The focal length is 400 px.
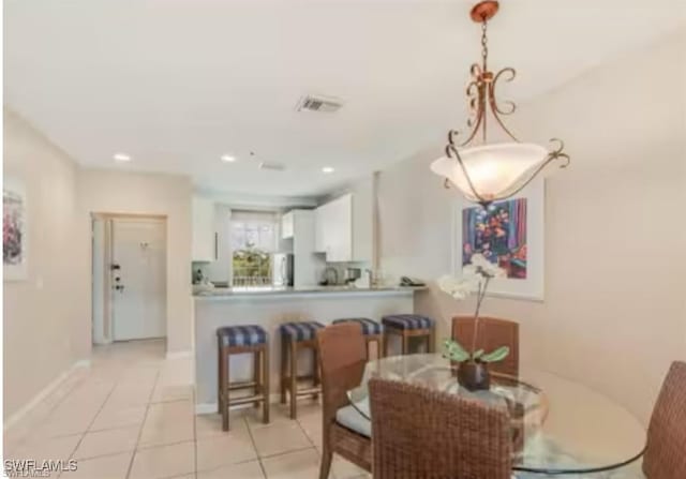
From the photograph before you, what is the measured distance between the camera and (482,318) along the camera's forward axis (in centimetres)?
260

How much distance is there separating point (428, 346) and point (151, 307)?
4566 millimetres

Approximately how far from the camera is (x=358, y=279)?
5.78 meters

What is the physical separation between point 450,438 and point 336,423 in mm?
1183

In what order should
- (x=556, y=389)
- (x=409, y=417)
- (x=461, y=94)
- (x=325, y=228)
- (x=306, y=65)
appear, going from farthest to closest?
(x=325, y=228) → (x=461, y=94) → (x=306, y=65) → (x=556, y=389) → (x=409, y=417)

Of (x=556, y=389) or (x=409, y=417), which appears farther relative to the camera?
(x=556, y=389)

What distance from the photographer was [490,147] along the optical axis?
1838 mm

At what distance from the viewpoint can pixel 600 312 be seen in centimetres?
244

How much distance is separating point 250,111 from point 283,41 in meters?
1.08

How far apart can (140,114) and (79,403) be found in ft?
8.73

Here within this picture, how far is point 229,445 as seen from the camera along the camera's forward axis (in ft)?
9.41

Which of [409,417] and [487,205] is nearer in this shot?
[409,417]

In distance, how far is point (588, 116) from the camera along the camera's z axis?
253cm

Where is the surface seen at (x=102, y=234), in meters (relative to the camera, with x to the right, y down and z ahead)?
(-3.69, -0.08, 6.11)

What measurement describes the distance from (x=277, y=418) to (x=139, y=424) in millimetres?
1079

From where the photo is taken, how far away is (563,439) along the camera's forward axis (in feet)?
4.81

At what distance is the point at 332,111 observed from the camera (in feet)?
10.2

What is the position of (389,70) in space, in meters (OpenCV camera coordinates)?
(0.29, -1.04, 2.45)

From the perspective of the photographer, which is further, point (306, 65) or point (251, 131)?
point (251, 131)

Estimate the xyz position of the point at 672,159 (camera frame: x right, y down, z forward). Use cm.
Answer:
(173, -42, 209)

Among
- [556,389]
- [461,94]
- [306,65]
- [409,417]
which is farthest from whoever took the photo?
[461,94]

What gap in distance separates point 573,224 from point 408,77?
1445 mm

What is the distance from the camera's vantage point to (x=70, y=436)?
2.97 metres
